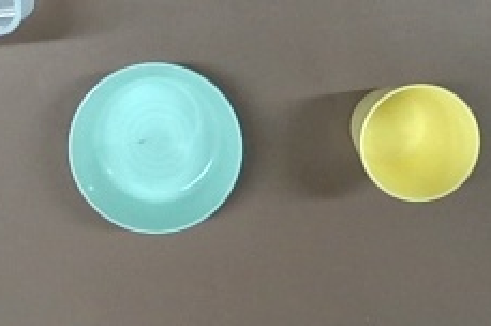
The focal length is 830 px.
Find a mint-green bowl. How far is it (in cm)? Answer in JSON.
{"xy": [155, 129], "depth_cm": 60.9}
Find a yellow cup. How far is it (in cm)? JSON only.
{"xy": [417, 136], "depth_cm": 58.0}
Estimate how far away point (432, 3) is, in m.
0.597
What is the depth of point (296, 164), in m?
0.616
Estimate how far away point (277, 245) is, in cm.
62.6
